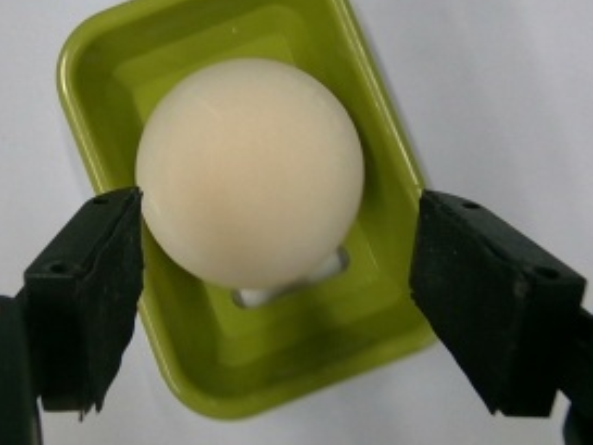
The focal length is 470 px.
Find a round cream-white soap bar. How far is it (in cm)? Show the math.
Pixel: (250, 157)
Edge pixels: (249, 59), (249, 287)
Size in pixels = 287 - 59 = 228 px
Real size ≈ 6.3 cm
Distance = focal length * real size / size in pixels = 470 * 6.3 / 228 = 13.0 cm
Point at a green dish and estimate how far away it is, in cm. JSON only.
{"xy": [244, 359], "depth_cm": 15.4}
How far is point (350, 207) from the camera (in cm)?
13.0
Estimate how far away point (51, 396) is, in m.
0.070
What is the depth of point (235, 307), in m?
0.163
